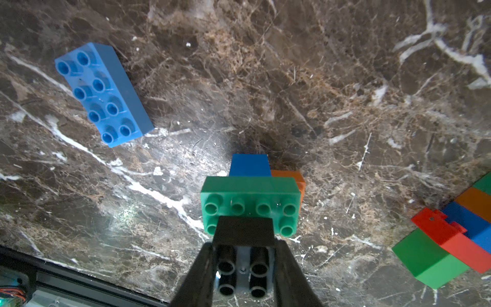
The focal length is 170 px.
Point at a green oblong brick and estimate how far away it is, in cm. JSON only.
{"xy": [251, 194], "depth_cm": 10.7}
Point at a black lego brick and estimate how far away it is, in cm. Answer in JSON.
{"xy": [243, 233], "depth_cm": 9.0}
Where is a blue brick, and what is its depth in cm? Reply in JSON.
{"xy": [249, 164], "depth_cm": 14.3}
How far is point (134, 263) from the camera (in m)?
0.220
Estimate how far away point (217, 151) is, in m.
0.160
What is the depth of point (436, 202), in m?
0.177
